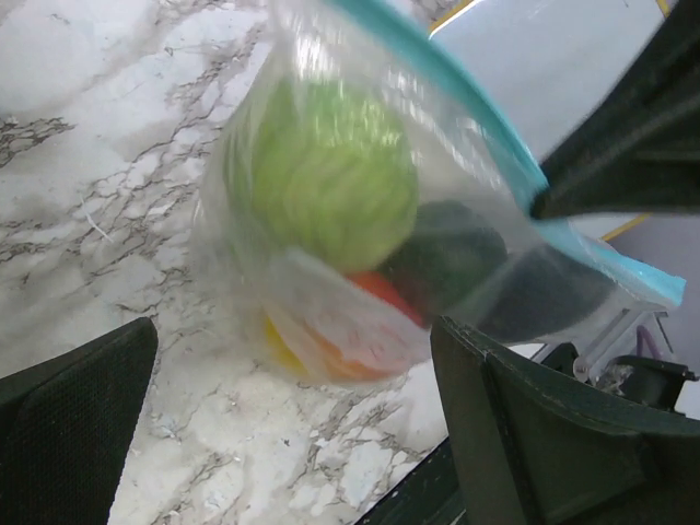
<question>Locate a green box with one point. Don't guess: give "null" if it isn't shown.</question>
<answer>null</answer>
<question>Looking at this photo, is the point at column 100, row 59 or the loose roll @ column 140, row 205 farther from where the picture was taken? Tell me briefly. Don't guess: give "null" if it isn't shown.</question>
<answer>null</answer>
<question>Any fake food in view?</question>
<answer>Yep.</answer>
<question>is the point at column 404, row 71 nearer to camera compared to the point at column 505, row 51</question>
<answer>Yep.</answer>
